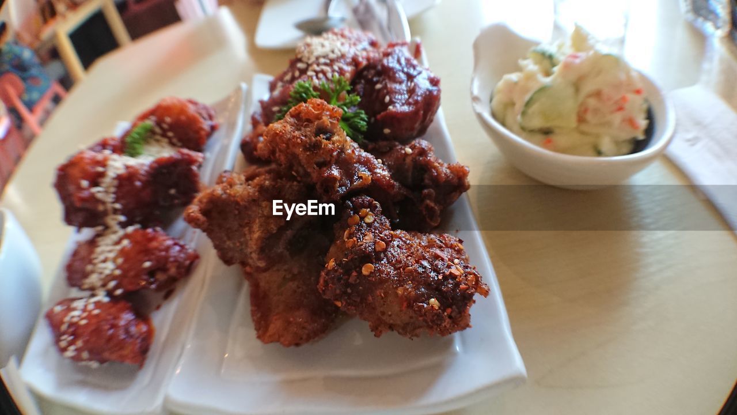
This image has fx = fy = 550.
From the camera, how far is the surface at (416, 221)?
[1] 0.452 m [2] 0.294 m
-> [2] 0.294 m
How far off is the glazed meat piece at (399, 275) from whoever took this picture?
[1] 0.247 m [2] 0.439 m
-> [1] 0.247 m
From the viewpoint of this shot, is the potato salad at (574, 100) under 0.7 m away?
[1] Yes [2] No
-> [1] Yes
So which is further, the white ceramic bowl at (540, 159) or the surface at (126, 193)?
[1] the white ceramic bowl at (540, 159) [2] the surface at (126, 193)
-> [2] the surface at (126, 193)
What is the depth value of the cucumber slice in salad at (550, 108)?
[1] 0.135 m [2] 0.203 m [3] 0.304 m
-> [3] 0.304 m
